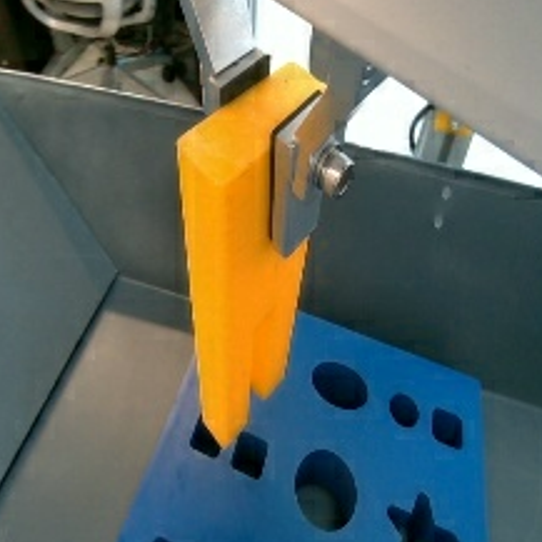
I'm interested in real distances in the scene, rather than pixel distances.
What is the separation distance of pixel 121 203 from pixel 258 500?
0.26 meters

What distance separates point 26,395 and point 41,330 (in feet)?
0.15

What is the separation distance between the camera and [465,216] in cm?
33.0

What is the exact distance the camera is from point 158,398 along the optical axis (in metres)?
0.35

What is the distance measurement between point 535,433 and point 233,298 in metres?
0.35

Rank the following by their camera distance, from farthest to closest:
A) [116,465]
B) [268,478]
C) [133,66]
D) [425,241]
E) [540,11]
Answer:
[133,66]
[425,241]
[116,465]
[268,478]
[540,11]

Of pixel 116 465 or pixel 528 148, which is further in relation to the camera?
pixel 116 465

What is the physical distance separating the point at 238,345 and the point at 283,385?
5.87 inches

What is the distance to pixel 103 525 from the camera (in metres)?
0.29

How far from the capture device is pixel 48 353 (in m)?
0.35

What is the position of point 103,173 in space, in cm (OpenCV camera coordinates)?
(-16.8, -7.4, 38.3)

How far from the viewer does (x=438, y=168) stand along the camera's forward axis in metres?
0.32

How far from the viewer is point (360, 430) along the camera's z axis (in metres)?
0.30

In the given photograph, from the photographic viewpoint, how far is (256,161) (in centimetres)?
12.3

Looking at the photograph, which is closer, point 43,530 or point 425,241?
point 43,530

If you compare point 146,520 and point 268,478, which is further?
point 268,478

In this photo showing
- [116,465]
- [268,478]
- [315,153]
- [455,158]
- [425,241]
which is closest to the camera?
[315,153]

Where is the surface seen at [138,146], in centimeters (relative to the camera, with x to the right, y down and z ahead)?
(-12.6, -8.9, 36.4)

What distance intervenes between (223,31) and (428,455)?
0.27m

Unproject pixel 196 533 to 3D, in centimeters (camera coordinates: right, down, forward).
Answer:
(-4.9, 13.0, 25.0)

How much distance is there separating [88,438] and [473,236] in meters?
0.35

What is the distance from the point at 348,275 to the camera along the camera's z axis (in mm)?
373

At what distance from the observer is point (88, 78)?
6.127 ft
